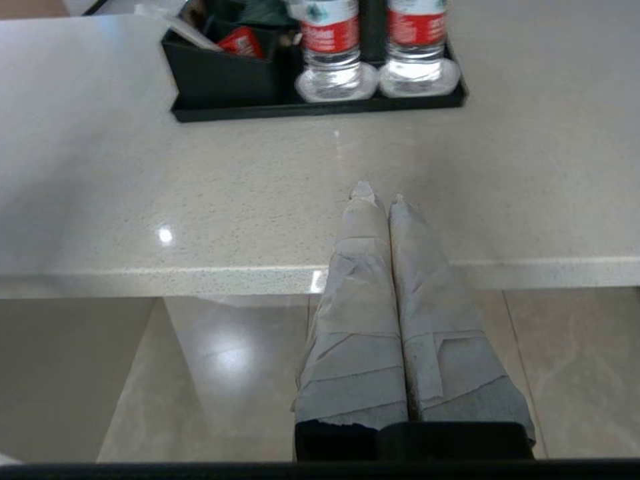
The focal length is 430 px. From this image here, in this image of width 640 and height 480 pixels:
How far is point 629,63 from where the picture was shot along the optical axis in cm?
51.8

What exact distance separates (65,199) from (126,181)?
58 millimetres

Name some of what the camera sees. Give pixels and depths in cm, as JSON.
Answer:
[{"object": "bottles", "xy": [333, 46], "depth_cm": 47.0}]

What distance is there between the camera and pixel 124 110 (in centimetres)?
53.6

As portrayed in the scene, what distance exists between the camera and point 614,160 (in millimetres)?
406

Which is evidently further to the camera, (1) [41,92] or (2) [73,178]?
(1) [41,92]

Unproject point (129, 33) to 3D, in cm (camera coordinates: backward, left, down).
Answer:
(-68.0, 29.2, -31.8)

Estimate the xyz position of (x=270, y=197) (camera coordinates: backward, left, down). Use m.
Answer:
(-0.417, 0.047, -0.040)

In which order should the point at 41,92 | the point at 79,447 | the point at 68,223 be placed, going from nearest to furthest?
the point at 68,223 < the point at 41,92 < the point at 79,447

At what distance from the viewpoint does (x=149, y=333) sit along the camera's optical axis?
1.341 metres

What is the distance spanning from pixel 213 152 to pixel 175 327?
99.5 centimetres

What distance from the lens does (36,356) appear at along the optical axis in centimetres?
94.0

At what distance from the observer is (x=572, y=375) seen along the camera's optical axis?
109.6 cm

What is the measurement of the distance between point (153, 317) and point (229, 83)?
1.063m

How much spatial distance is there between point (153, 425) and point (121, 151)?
3.012 feet

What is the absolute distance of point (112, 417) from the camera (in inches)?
46.58

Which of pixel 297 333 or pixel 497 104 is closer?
pixel 497 104

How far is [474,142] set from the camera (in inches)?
17.49
